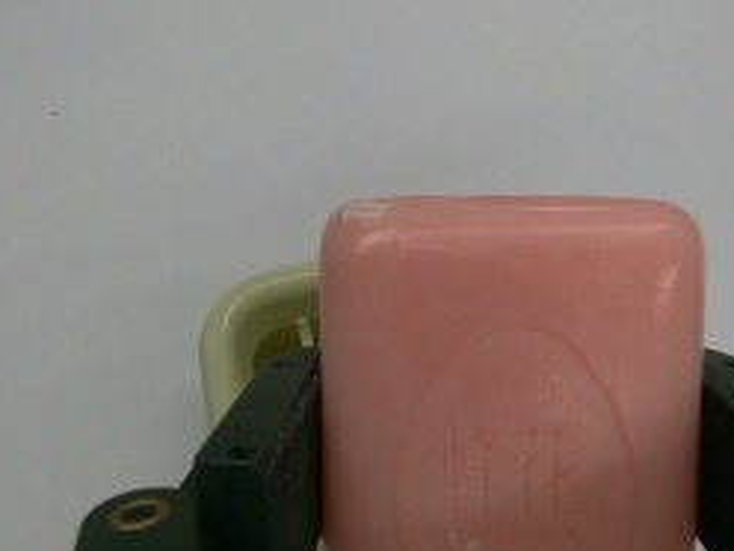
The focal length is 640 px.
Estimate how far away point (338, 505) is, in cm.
8.1
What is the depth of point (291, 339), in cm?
17.1
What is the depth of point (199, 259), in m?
0.201
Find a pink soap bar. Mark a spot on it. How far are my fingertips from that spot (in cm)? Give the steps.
Where the fingertips would meet: at (487, 398), depth ≈ 11.4 cm
Pink soap bar: at (513, 312), depth ≈ 7.8 cm
Ahead = object depth - fingertip depth = 7.8 - 11.4 = -3.6 cm
Right of the fingertips ≈ 0.0 cm
Down from the fingertips ≈ -1.3 cm
Distance = √(ahead² + right² + down²) = √((-3.6)² + 0.0² + (-1.3)²) = 3.8 cm
